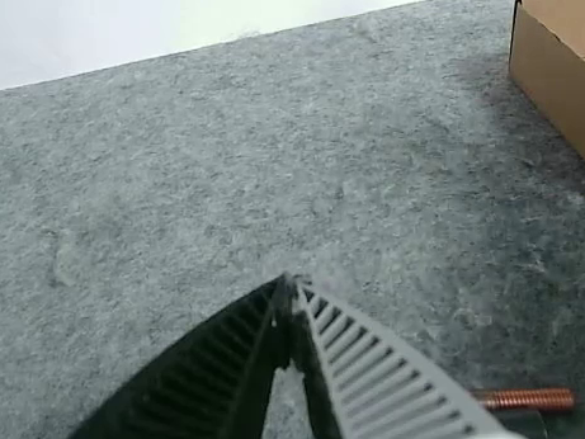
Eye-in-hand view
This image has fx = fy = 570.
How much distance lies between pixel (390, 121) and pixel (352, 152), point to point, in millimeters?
36
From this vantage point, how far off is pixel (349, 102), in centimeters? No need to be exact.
36
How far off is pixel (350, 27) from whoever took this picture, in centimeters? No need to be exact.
43
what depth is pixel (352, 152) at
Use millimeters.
319
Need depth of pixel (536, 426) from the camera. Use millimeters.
182
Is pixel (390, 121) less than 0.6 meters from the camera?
yes
